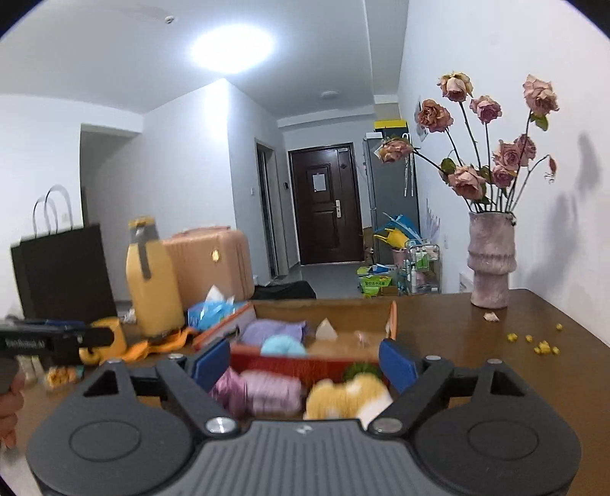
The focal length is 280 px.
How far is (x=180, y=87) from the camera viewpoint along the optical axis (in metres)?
2.613

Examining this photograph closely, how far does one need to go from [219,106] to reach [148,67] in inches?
39.55

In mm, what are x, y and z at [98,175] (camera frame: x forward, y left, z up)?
(3311, 3197, 1542)

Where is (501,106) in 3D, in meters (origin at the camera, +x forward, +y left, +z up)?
(0.668, -0.673, 0.583)

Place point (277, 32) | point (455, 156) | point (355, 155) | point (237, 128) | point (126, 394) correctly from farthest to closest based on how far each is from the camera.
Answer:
point (355, 155) > point (237, 128) > point (277, 32) > point (455, 156) > point (126, 394)

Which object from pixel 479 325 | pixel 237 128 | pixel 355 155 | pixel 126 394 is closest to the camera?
pixel 126 394

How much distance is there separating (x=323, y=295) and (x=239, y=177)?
172.0 centimetres

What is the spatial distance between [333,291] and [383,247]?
32.29 inches

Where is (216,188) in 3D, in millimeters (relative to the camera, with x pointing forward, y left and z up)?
(2961, 1004, 977)

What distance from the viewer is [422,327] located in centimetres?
57.9

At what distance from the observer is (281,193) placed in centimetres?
459.3

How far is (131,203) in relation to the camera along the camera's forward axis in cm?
326.7

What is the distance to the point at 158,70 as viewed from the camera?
2.071 metres

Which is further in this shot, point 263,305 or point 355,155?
point 355,155

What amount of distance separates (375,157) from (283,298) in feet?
7.455

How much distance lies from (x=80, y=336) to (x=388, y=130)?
3460 millimetres

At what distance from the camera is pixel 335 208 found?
4.912 m

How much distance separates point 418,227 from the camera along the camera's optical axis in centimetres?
302.6

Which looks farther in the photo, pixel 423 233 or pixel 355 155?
pixel 355 155

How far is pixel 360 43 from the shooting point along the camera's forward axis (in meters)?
2.141

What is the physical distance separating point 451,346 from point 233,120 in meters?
3.341

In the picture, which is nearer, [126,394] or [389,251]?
[126,394]

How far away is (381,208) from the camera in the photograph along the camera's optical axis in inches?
121.82
